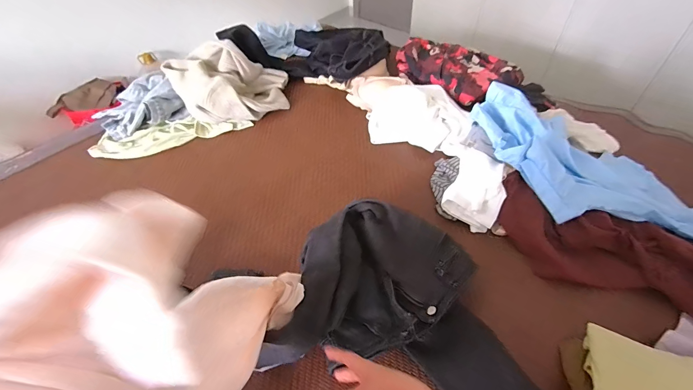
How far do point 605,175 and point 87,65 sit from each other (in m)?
2.118

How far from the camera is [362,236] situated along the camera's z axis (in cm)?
65.4

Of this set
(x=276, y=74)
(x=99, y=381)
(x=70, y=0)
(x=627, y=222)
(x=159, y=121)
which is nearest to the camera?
(x=99, y=381)

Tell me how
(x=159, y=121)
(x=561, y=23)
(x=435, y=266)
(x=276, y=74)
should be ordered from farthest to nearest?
1. (x=561, y=23)
2. (x=276, y=74)
3. (x=159, y=121)
4. (x=435, y=266)

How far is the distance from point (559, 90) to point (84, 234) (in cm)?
199.9

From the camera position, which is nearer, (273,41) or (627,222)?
(627,222)

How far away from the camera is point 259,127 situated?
1.036 meters

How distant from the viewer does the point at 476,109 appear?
80.4 centimetres

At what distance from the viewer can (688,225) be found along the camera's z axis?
0.697 m

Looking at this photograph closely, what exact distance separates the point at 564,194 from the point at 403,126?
0.443 meters

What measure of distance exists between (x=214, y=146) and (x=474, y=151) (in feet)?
2.396

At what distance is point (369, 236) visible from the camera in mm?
652

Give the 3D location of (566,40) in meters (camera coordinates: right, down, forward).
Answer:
(1.023, -0.717, 1.548)

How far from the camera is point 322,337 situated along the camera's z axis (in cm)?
55.2

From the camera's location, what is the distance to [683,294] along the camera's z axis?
2.052 feet

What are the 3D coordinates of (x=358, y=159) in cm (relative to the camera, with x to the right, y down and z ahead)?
(3.4, -9.6, 90.6)

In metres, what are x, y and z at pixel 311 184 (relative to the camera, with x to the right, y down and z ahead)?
(-0.090, -0.026, 0.846)

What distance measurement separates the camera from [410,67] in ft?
3.622

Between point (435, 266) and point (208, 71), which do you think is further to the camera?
point (208, 71)

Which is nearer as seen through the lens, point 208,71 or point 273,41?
point 208,71

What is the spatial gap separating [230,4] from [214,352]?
93.59 inches

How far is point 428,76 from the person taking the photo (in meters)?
1.077

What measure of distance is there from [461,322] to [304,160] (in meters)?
0.554
